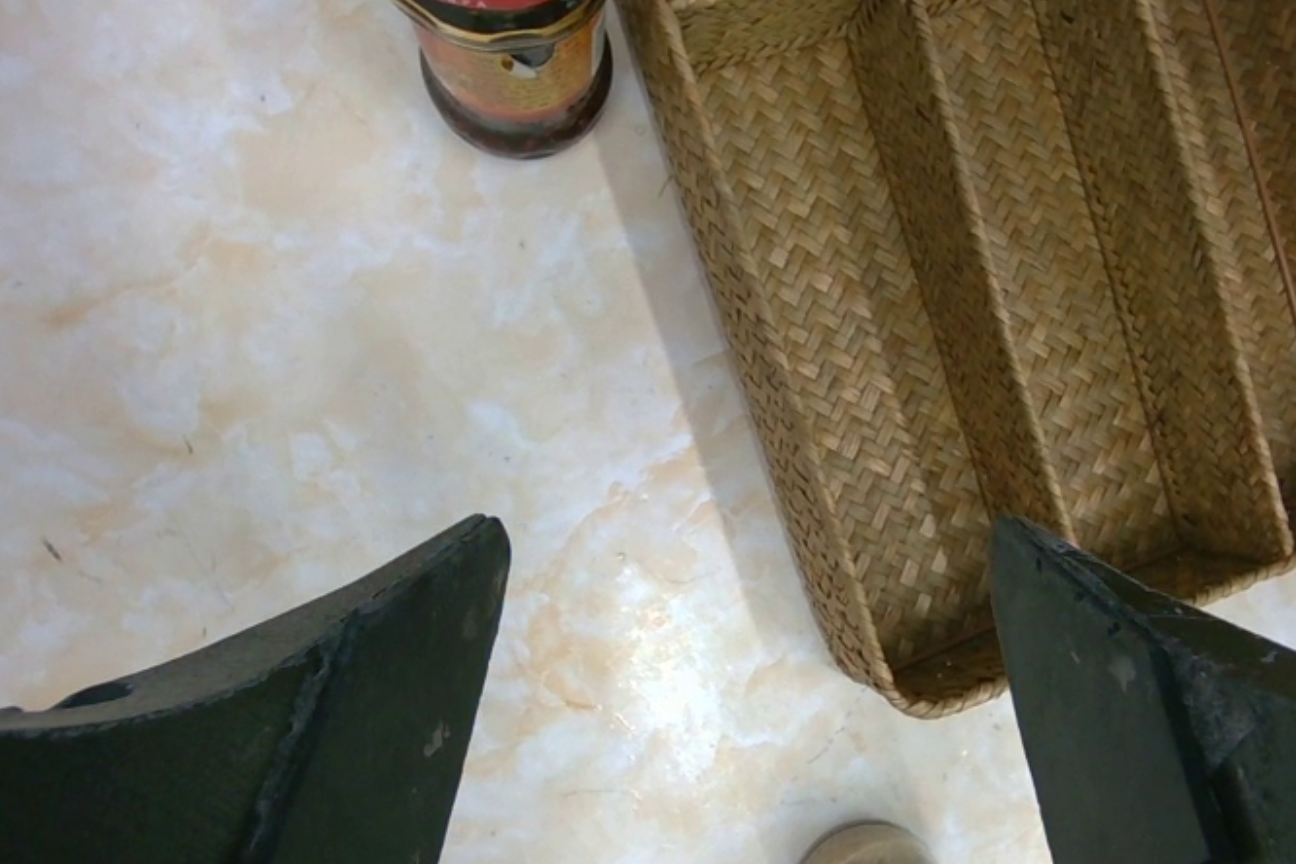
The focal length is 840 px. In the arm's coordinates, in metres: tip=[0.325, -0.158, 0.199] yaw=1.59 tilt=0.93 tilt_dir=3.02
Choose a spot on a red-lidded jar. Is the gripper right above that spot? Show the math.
Red-lidded jar: pixel (508, 16)
Where the gripper would land: (659, 502)
Offset right in the picture: about -0.048 m
Offset up in the picture: about 0.121 m
Picture right, in the arm's axes = (cos(yaw), sin(yaw)) = (cos(1.59), sin(1.59)) = (-0.019, 1.000)
Picture up, in the arm's axes = (-sin(yaw), cos(yaw)) = (-1.000, -0.019)
Move = offset right * picture right + offset up * picture up = -0.048 * (-0.019, 1.000) + 0.121 * (-1.000, -0.019) = (-0.120, -0.050) m
Target = tip + move = (0.325, -0.158) + (-0.120, -0.050) = (0.205, -0.208) m
Length of the move = sqrt((-0.120)^2 + (-0.050)^2) = 0.130 m
Lined up (within 0.02 m)? 0.130 >= 0.02, so no
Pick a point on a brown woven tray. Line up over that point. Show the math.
Brown woven tray: pixel (1030, 168)
Where the gripper would land: (659, 502)
Offset right in the picture: about 0.155 m
Offset up in the picture: about 0.139 m
Picture right, in the arm's axes = (cos(yaw), sin(yaw)) = (cos(1.59), sin(1.59)) = (-0.019, 1.000)
Picture up, in the arm's axes = (-sin(yaw), cos(yaw)) = (-1.000, -0.019)
Move = offset right * picture right + offset up * picture up = 0.155 * (-0.019, 1.000) + 0.139 * (-1.000, -0.019) = (-0.142, 0.152) m
Target = tip + move = (0.325, -0.158) + (-0.142, 0.152) = (0.183, -0.006) m
Length of the move = sqrt((-0.142)^2 + 0.152^2) = 0.208 m
Lined up before moving (within 0.02 m)? 0.208 >= 0.02, so no
